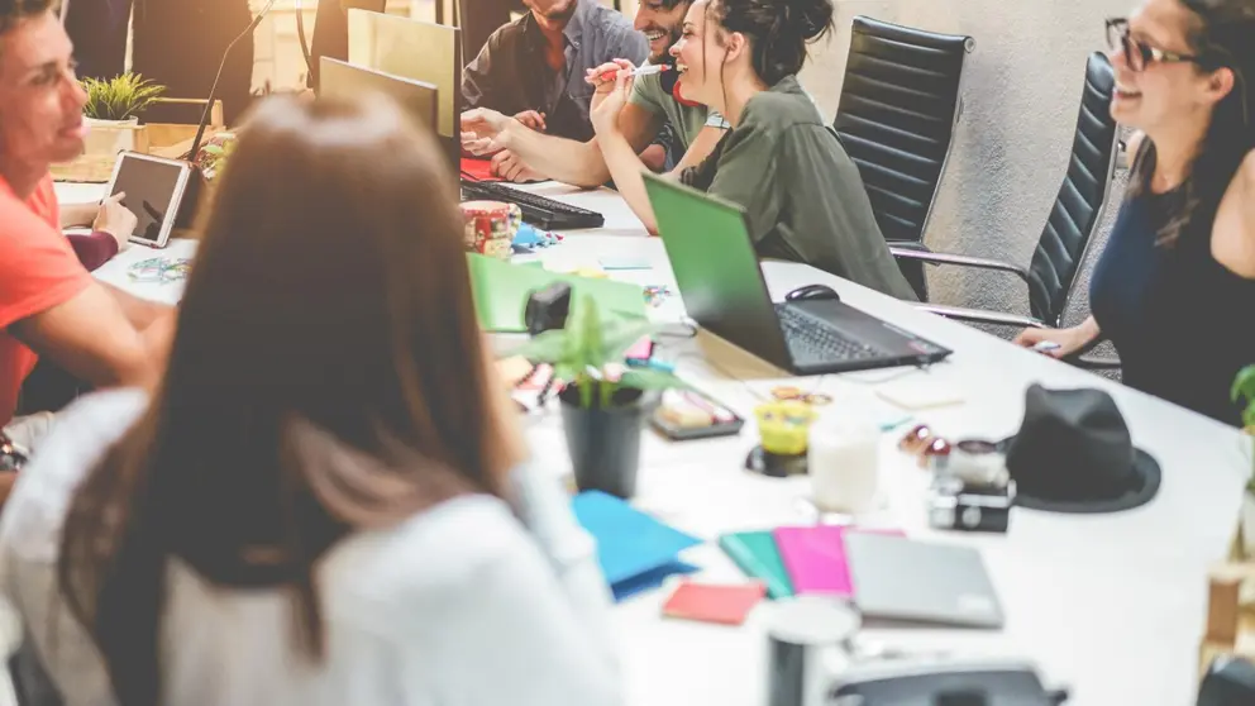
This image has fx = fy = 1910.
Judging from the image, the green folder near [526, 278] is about 0.29 metres long.
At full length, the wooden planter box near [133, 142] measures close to 0.38 metres.
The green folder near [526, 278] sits 3.28 metres from the camera.
